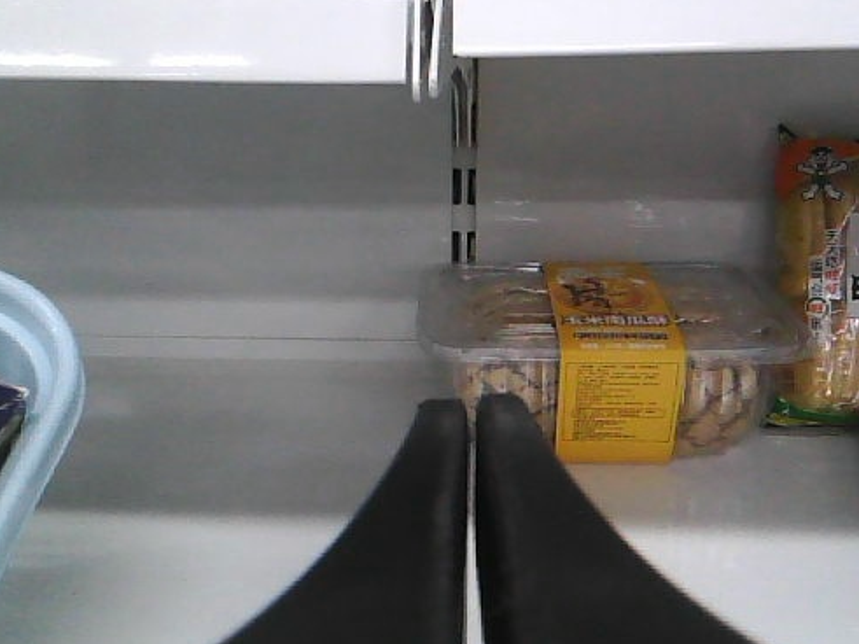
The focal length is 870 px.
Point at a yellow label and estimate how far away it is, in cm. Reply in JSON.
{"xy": [620, 387], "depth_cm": 51.3}
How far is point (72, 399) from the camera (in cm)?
30.7
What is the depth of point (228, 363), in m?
0.684
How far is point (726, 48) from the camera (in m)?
0.252
